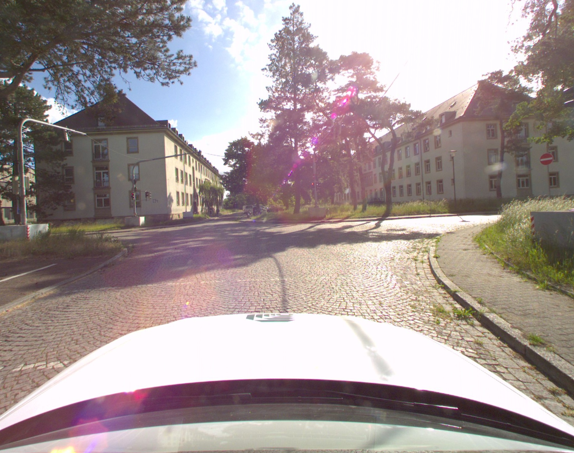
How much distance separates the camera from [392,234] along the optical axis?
1368 centimetres

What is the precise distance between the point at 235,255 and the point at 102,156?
3916cm

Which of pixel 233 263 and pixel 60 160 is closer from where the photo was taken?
pixel 233 263

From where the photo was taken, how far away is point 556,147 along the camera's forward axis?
42037mm

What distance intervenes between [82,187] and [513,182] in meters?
57.4

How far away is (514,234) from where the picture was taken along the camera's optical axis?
6691mm

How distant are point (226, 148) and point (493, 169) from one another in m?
39.3

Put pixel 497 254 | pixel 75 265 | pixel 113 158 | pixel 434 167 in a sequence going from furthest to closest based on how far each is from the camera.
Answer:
pixel 434 167 → pixel 113 158 → pixel 75 265 → pixel 497 254

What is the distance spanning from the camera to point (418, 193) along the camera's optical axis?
5242 cm

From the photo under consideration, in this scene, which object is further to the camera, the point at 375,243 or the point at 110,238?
the point at 110,238

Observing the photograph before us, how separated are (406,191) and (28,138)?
187ft

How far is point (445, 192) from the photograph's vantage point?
4520 centimetres

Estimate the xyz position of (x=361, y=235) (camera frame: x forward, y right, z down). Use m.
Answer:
(13.24, 3.22, 0.38)

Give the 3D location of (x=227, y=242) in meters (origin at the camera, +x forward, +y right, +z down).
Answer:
(12.26, -2.59, 0.66)

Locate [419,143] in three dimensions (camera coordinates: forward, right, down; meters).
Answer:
(50.46, 22.40, -14.07)

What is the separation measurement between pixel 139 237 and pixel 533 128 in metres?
18.8

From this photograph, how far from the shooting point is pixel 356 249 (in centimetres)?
955

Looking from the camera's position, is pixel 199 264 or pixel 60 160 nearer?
pixel 199 264

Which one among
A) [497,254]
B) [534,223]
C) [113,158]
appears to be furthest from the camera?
[113,158]

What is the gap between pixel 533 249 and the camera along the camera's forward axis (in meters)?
5.72

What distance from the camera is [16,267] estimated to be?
782cm

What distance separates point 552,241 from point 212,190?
176ft

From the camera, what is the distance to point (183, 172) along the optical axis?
44946 mm
